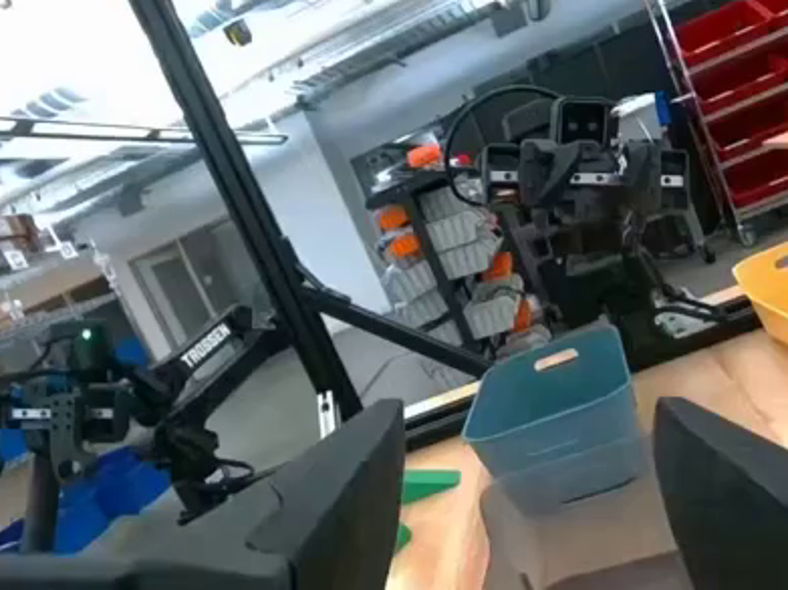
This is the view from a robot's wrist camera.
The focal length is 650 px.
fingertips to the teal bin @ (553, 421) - 37.5 centimetres.
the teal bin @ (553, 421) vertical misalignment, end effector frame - 18.6 centimetres down.
